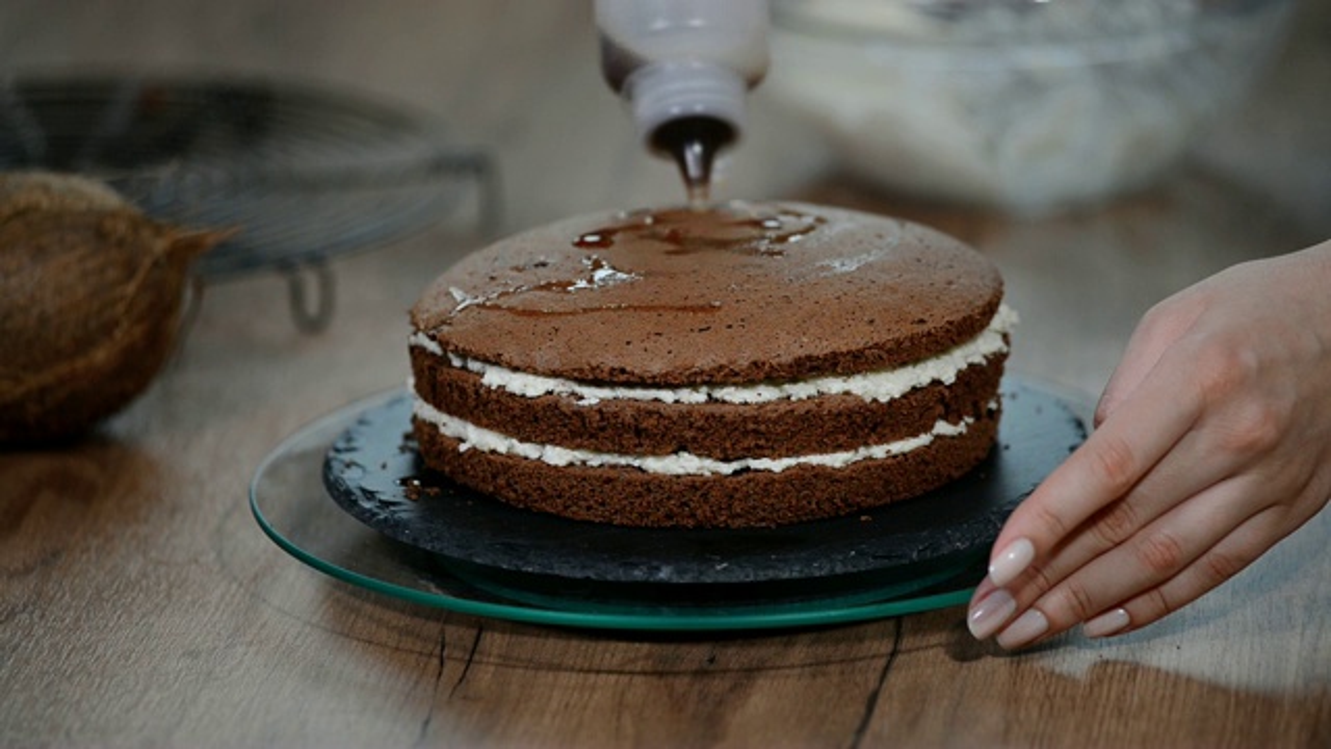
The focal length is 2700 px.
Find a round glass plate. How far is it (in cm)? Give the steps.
Location: (668, 564)
Edges: (263, 527), (986, 546)
Size in the image = √((986 − 263)² + (546 − 527)²) = 723 px
True size ≈ 25.3 cm
Depth = focal length × true size / size in the image = 2700 × 25.3 / 723 = 94.5 cm
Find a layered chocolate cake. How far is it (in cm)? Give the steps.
Location: (710, 367)
Edges: (414, 379), (1005, 354)
Size in the image = √((1005 − 414)² + (379 − 354)²) = 592 px
True size ≈ 21.1 cm
Depth = focal length × true size / size in the image = 2700 × 21.1 / 592 = 96.2 cm
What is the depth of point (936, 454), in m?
0.984
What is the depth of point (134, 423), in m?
1.211
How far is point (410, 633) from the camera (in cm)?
96.1
